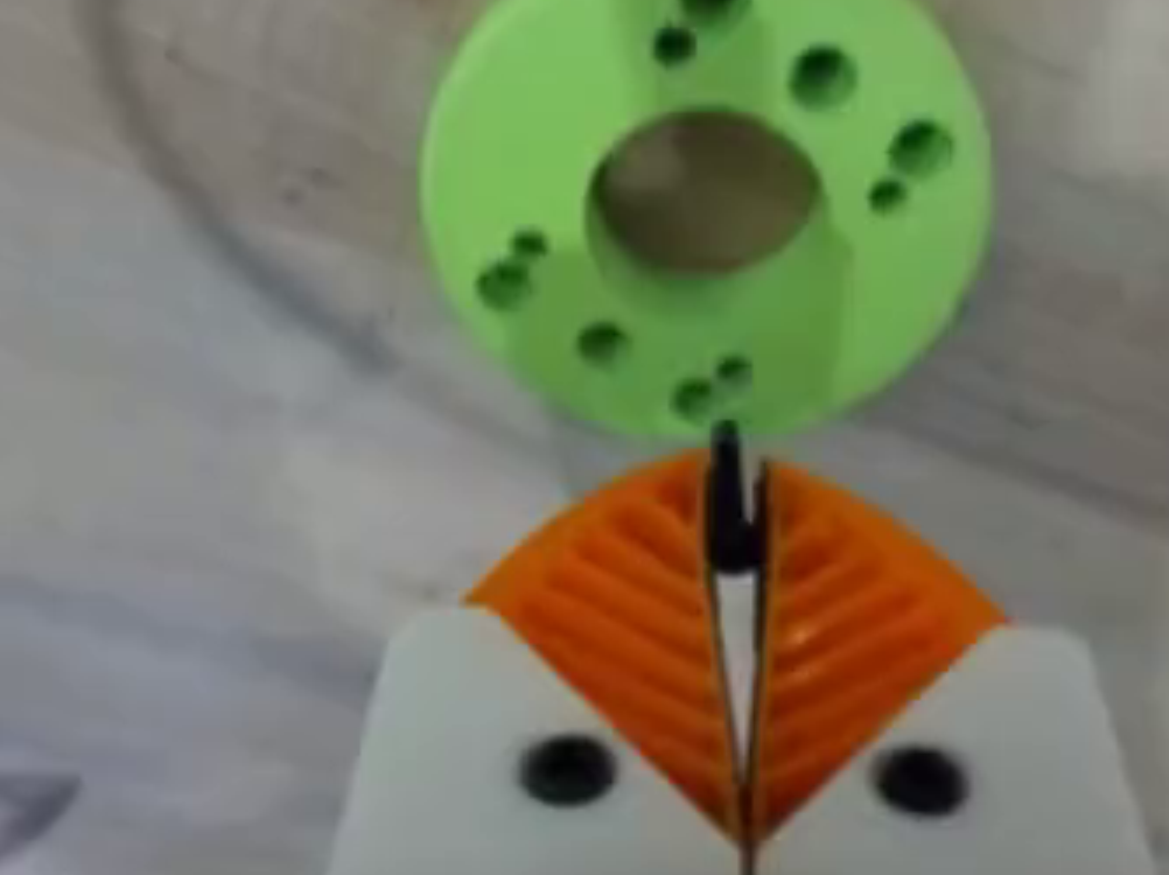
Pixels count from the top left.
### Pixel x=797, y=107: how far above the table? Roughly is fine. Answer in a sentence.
Its height is 2 cm.

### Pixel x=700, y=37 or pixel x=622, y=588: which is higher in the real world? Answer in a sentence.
Pixel x=622, y=588 is higher.

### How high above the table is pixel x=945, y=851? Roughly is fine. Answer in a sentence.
Its height is 13 cm.

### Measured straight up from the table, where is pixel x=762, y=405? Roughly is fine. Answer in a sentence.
It's 2 cm up.

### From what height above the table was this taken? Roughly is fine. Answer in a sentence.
It's 20 cm up.

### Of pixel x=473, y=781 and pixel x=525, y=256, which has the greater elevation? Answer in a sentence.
Pixel x=473, y=781 is higher.

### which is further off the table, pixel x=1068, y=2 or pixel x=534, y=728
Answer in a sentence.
Pixel x=534, y=728 is higher.

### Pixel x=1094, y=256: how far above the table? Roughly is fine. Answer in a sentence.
It's 0 cm up.

